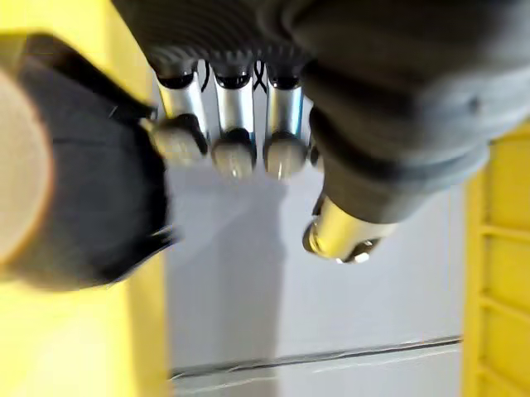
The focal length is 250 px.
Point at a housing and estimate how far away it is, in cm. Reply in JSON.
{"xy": [91, 190], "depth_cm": 21.9}
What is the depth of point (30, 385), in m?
0.157
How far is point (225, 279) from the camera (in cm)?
75.3
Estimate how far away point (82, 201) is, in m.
0.209
